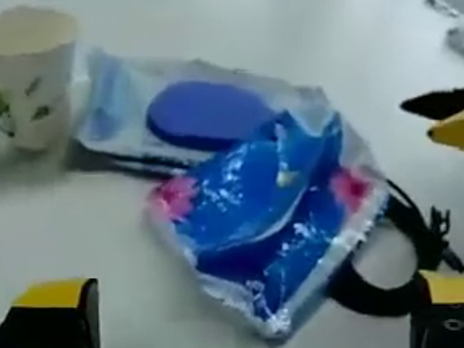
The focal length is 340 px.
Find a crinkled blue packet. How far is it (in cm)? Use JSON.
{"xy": [265, 219], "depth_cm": 18.1}
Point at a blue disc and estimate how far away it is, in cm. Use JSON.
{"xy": [198, 115], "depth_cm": 26.1}
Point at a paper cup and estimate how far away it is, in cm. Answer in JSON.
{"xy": [21, 46], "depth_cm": 18.7}
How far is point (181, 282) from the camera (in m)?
0.17
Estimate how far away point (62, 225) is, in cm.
17.6
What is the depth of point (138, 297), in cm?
16.0
